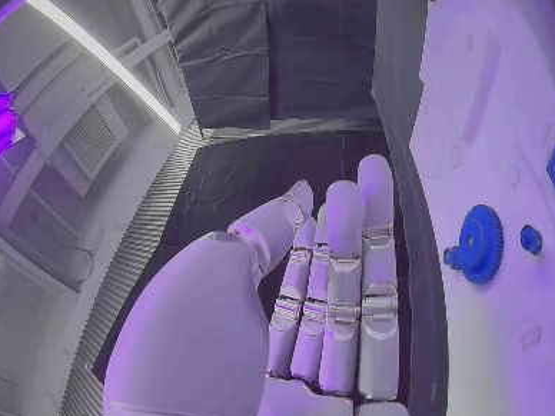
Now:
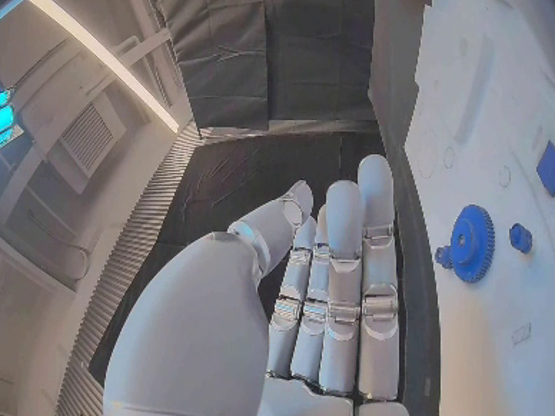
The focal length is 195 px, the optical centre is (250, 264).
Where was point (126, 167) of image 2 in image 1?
[129, 169]
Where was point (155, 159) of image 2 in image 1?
[157, 160]
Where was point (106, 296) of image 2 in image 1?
[110, 298]
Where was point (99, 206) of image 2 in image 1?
[102, 208]
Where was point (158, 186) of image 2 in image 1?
[160, 187]
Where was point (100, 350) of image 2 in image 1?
[103, 351]
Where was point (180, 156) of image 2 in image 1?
[183, 157]
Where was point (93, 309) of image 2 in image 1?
[97, 311]
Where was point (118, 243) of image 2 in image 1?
[121, 245]
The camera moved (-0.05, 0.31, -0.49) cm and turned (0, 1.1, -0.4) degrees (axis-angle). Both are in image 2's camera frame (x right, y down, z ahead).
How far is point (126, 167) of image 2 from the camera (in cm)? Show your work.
In image 1: (129, 169)
Lens distortion: too large to triangulate
Depth ≈ 160.3 cm
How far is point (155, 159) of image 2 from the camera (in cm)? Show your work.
In image 1: (157, 160)
Lens distortion: too large to triangulate
Depth ≈ 155.8 cm
